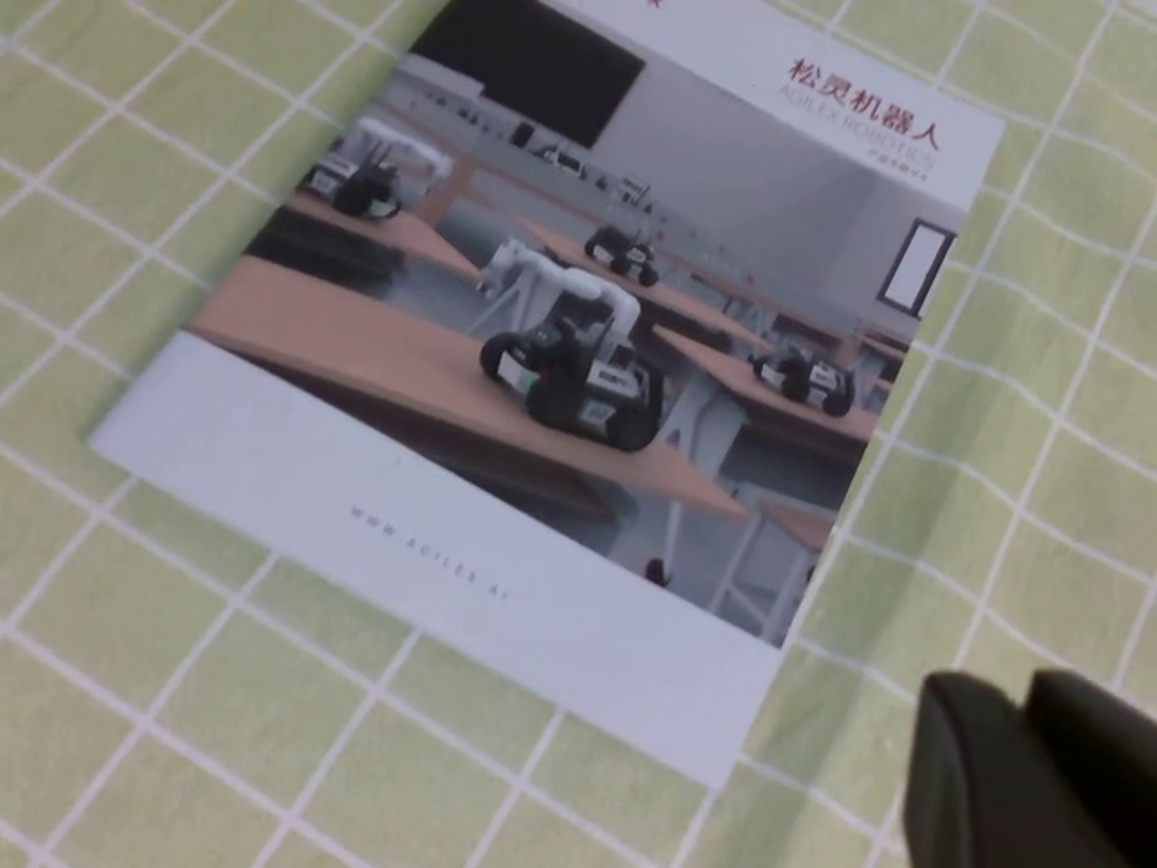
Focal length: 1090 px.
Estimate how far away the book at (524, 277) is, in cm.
38.2
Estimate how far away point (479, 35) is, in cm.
42.8
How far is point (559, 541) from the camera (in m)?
0.346
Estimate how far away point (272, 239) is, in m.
0.377
